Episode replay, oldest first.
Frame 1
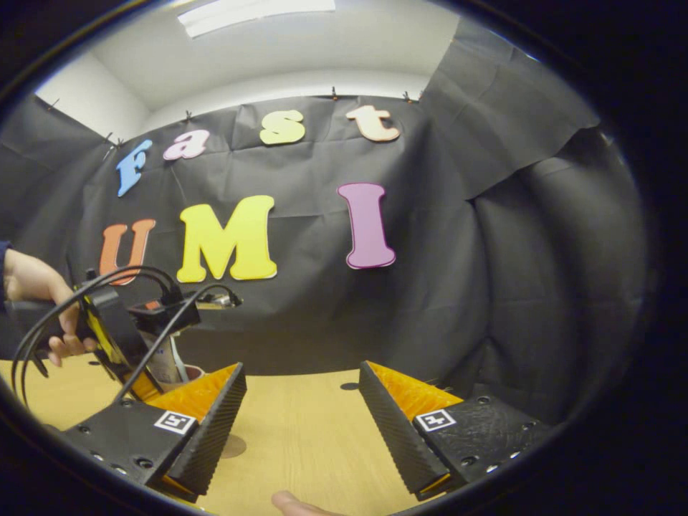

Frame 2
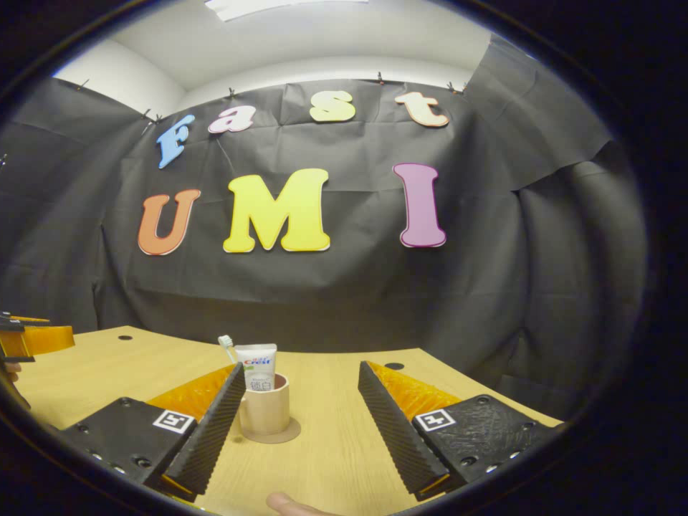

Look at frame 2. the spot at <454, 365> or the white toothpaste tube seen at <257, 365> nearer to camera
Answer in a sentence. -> Looking at the spot at <454, 365> and the white toothpaste tube seen at <257, 365>, what sits nearer the lens is the white toothpaste tube seen at <257, 365>.
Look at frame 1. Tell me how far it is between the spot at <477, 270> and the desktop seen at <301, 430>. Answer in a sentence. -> The spot at <477, 270> and the desktop seen at <301, 430> are 66.4 cm apart.
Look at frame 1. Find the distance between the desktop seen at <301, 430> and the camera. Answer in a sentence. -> The image puts the desktop seen at <301, 430> at a depth of 31.7 cm.
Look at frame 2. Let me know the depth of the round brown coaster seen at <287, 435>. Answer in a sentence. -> The depth of the round brown coaster seen at <287, 435> is 24.3 cm.
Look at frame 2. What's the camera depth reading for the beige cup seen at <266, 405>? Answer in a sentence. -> The distance from the camera to the beige cup seen at <266, 405> is 22.9 cm.
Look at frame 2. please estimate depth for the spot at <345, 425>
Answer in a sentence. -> The spot at <345, 425> is at a depth of 28.6 cm.
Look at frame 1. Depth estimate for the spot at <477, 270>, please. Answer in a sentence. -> The depth at the spot at <477, 270> is 62.4 cm.
